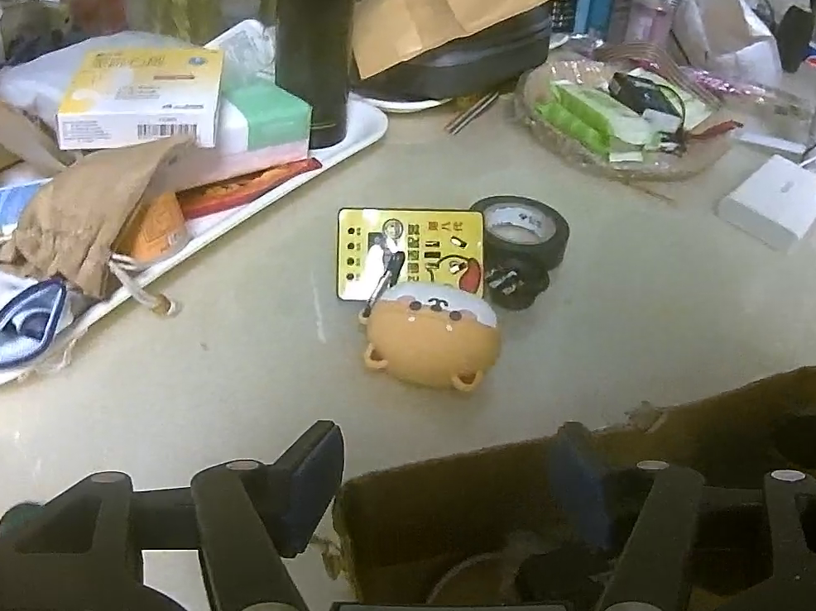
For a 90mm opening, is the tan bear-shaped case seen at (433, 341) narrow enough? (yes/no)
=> Yes
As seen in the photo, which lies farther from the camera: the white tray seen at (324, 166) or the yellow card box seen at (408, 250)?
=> The white tray
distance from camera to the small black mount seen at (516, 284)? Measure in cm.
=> 37.4cm
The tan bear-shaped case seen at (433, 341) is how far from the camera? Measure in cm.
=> 30.3cm
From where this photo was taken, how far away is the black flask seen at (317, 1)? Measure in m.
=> 0.434m
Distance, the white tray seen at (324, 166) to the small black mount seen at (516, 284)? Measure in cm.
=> 18.5cm
